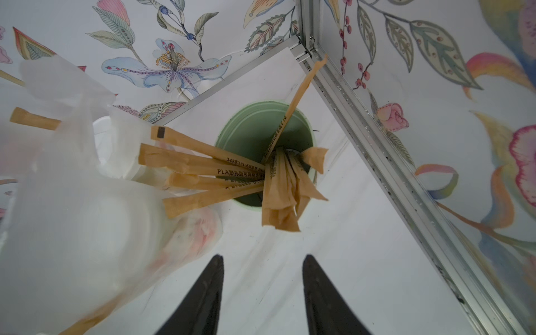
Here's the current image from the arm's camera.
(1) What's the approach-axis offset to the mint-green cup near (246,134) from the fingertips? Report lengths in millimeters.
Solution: About 161 millimeters
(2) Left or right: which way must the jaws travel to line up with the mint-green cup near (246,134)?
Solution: Left
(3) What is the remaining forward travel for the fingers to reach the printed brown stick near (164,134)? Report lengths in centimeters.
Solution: About 8.7 centimeters
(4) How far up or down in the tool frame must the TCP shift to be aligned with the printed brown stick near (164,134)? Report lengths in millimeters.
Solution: Up: 36 millimeters
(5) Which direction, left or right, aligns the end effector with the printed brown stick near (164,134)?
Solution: Left
